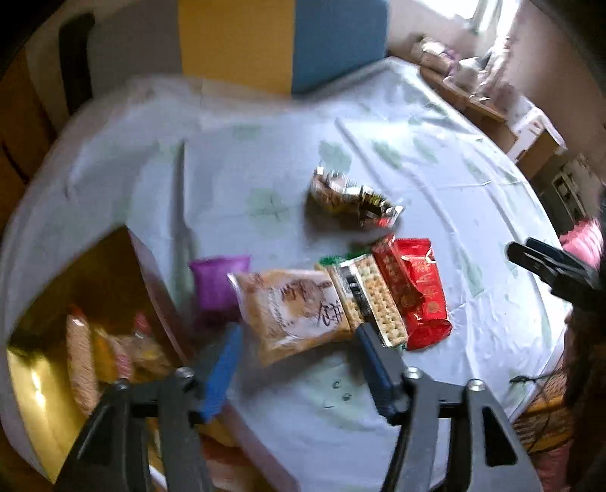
Question: is the surface at [359, 320] behind the surface at [208, 379] depth-wise
Return a boolean.
Answer: true

Question: Okay, how far behind the surface at [488, 347] does the surface at [480, 253] sit, in cm? Roughly is fine. Use a full sentence.
Answer: Taking the surface at [488, 347] as the reference, the surface at [480, 253] is farther away by 6 centimetres.

Question: What's the depth of the surface at [341, 458] in this frame, in cm? Roughly is fine. Use a full sentence.
Answer: By my estimate, the surface at [341, 458] is 14 centimetres from the camera.

Question: The surface at [356, 357] — depth, in cm? Roughly is fine. Use a full sentence.
Answer: By my estimate, the surface at [356, 357] is 18 centimetres from the camera.

Question: What is the direct line distance between the surface at [488, 347] and the surface at [341, 458], in cm? Roughly is fine. Use a full sentence.
Answer: From the surface at [488, 347] to the surface at [341, 458] it is 21 centimetres.

Question: Along the viewing direction, how far away is the surface at [278, 371], in cm? Roughly is fine. Use a full sentence.
Answer: The surface at [278, 371] appears at a camera distance of 17 centimetres.

Question: In three-dimensional space, how far apart are the surface at [278, 371] and the surface at [208, 379], in cm? Roughly is fine. Use a full sentence.
Answer: The 3D distance between the surface at [278, 371] and the surface at [208, 379] comes to 11 centimetres.

Question: Say how far the surface at [359, 320] is from the surface at [480, 253]. [cm] Roughly is fine. Use a full sentence.
Answer: The straight-line distance between the surface at [359, 320] and the surface at [480, 253] is 23 centimetres.

